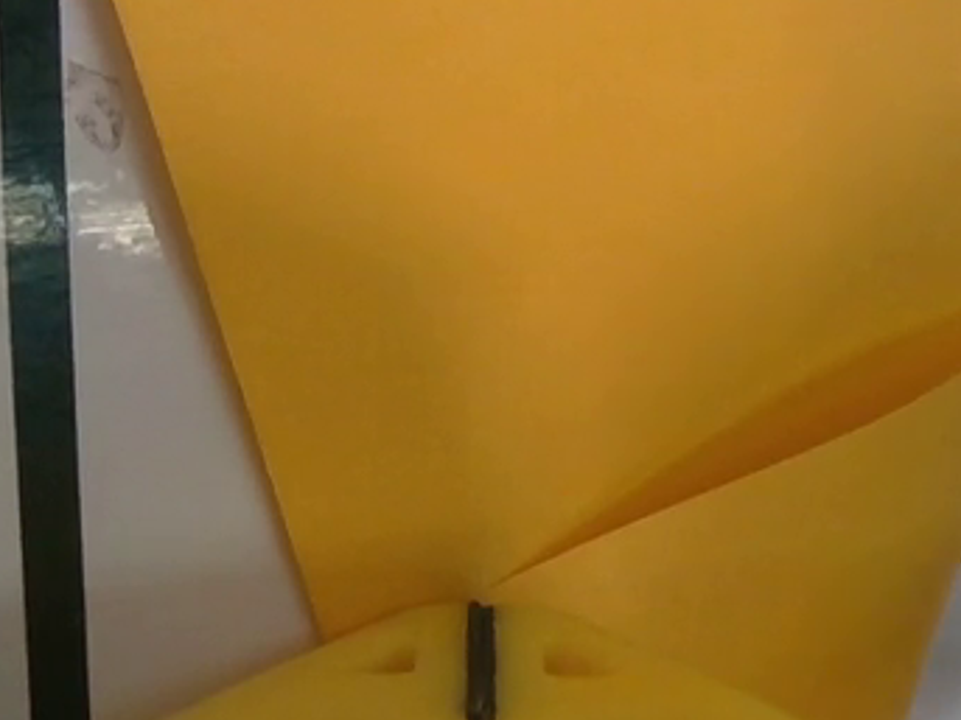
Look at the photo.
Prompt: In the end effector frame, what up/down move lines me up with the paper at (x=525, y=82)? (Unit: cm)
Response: 4 up

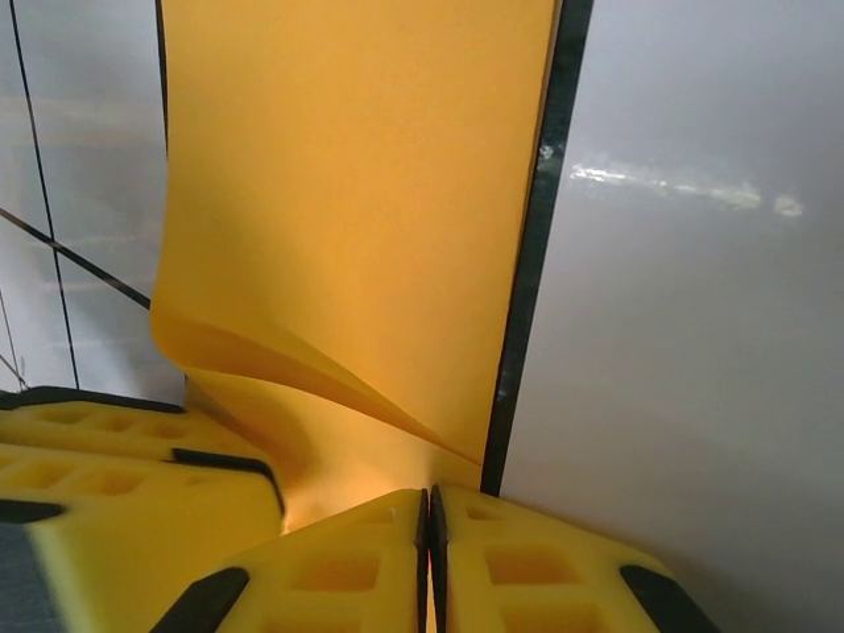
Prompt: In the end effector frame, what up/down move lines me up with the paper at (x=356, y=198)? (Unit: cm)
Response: 5 up

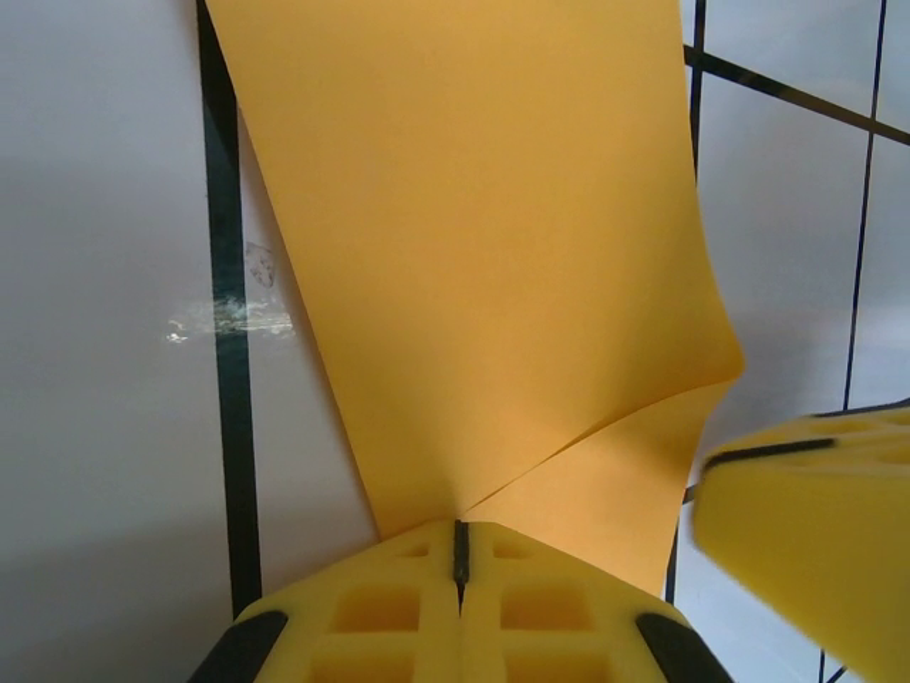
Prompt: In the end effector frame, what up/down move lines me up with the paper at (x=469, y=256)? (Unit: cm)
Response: 4 up

